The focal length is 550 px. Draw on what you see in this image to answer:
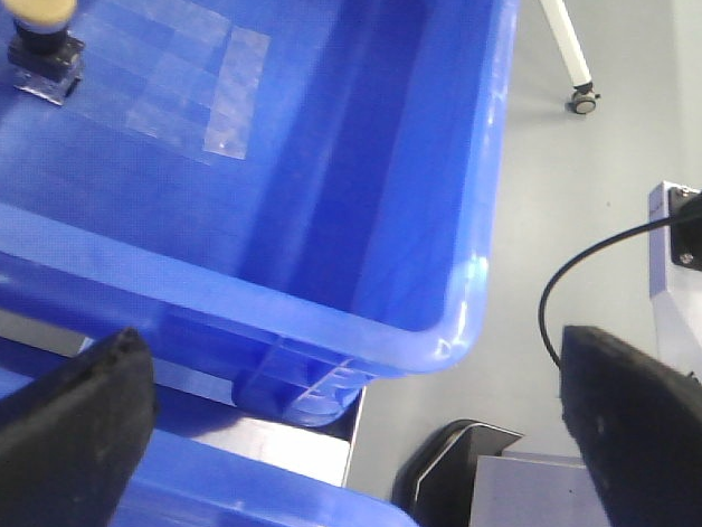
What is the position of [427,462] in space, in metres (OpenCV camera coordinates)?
(0.141, 0.364, 1.027)

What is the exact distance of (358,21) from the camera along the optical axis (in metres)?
0.49

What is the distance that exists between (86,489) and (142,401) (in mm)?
16

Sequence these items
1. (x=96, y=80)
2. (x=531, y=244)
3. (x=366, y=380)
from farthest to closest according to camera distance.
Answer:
(x=531, y=244) > (x=96, y=80) > (x=366, y=380)

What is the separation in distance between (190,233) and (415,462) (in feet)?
2.88

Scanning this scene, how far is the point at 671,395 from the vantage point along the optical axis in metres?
0.07

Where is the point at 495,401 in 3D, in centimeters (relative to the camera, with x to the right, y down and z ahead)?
(31.3, 29.6, 120.2)

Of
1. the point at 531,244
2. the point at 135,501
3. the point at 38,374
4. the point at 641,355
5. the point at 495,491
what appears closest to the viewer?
the point at 641,355

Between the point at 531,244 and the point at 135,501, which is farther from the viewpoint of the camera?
the point at 531,244

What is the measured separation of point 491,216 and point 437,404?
39.64 inches

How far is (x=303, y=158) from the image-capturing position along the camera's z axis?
41.1 cm

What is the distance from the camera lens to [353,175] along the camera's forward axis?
1.364ft

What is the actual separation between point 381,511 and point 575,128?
1634mm

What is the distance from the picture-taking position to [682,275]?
45.8 cm

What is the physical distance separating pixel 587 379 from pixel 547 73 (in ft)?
5.88

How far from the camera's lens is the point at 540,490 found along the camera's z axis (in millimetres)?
765

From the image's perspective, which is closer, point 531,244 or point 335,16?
point 335,16

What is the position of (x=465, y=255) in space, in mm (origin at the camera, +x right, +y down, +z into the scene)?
(46, -3, 218)

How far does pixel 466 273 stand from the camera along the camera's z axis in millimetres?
214

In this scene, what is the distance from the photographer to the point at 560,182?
1.50 metres

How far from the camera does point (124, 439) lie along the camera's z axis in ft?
0.28

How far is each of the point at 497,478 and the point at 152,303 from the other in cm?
79.8

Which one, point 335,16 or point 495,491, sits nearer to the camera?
point 335,16
